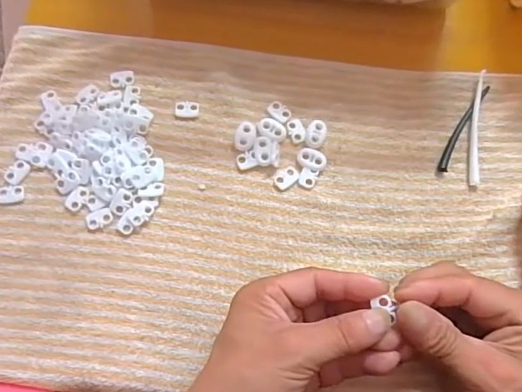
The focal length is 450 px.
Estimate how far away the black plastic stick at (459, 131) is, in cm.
35.1
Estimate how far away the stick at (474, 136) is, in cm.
34.9
